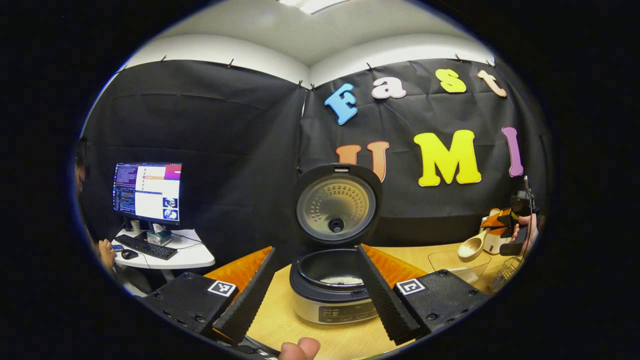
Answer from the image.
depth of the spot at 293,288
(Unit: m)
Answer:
0.212 m
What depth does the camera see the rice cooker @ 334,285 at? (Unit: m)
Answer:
0.206 m
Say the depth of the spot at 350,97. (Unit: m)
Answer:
0.934 m
